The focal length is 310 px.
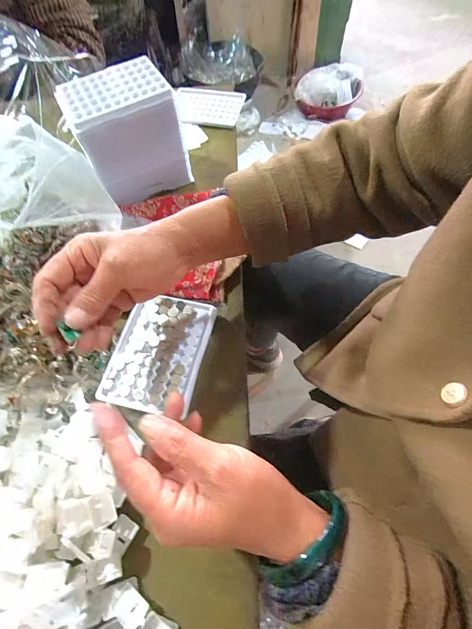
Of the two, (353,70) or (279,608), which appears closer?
(279,608)

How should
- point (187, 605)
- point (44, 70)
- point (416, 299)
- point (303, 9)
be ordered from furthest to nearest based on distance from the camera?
1. point (303, 9)
2. point (44, 70)
3. point (187, 605)
4. point (416, 299)

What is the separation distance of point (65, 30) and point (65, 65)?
0.290 metres

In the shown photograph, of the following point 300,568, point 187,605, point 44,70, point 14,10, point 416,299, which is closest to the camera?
point 300,568

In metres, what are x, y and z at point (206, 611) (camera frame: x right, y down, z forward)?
(-0.024, 0.243, 0.252)

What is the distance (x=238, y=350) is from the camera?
35.2cm

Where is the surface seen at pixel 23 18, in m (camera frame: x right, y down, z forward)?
(-0.439, -0.613, 0.636)

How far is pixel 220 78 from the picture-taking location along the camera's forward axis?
1604 mm

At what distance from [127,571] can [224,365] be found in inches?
7.77

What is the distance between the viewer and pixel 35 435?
0.294 meters

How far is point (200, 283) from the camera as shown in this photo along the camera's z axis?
0.373m

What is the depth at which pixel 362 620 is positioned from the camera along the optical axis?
17.0 cm

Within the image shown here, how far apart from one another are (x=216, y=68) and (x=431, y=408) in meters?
1.886

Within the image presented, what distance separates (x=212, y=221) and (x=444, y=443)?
23.7 centimetres

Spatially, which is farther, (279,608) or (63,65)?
(63,65)

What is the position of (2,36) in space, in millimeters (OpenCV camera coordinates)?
(-321, -383, 424)

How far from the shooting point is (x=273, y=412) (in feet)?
3.209

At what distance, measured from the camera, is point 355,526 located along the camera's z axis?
0.664 feet

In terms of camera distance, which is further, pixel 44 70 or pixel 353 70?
pixel 353 70

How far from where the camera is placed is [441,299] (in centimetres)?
19.9

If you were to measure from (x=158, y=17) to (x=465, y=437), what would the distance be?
6.511ft

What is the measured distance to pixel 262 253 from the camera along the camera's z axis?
0.318 m

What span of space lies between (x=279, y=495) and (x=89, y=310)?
0.187 metres
